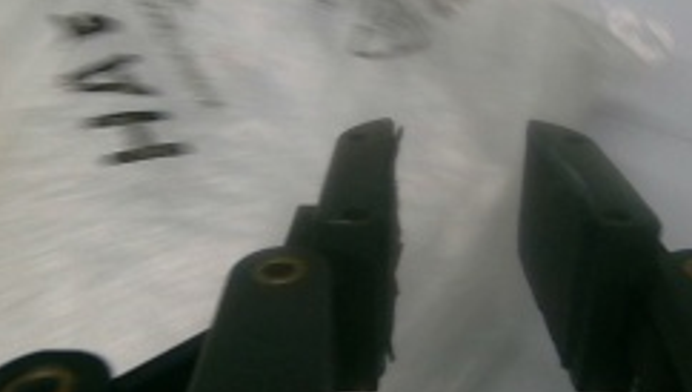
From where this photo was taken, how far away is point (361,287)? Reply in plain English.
By my estimate, point (361,287) is 0.081 m from the camera.
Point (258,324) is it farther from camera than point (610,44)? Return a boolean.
false
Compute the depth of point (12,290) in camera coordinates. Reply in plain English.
The distance from the camera to point (12,290) is 0.152 m.
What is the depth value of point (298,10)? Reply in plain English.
Point (298,10) sits 0.177 m from the camera.
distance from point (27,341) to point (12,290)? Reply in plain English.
Measured point to point, point (27,341) and point (12,290) are 0.015 m apart.
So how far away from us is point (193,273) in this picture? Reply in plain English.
Relative to the camera, point (193,273) sits at a depth of 0.148 m.
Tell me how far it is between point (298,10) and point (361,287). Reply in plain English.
Point (298,10) and point (361,287) are 0.117 m apart.
